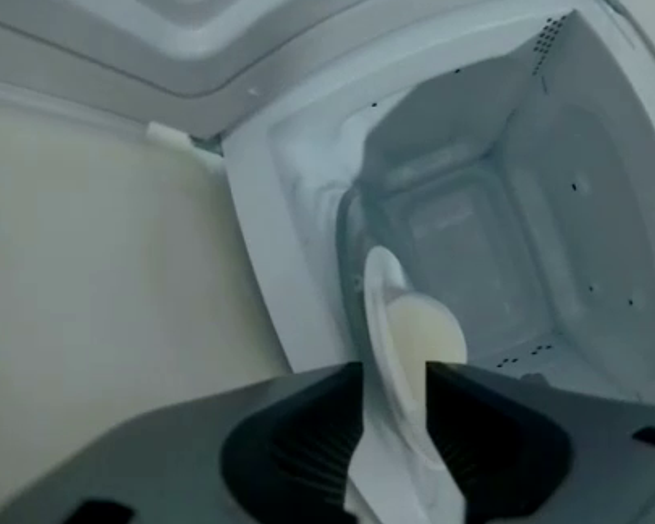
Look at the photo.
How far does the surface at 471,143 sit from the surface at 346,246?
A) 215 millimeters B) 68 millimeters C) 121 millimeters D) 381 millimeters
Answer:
A
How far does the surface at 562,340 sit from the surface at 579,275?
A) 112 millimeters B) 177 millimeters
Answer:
A
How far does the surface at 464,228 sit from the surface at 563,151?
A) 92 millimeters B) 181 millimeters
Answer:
B
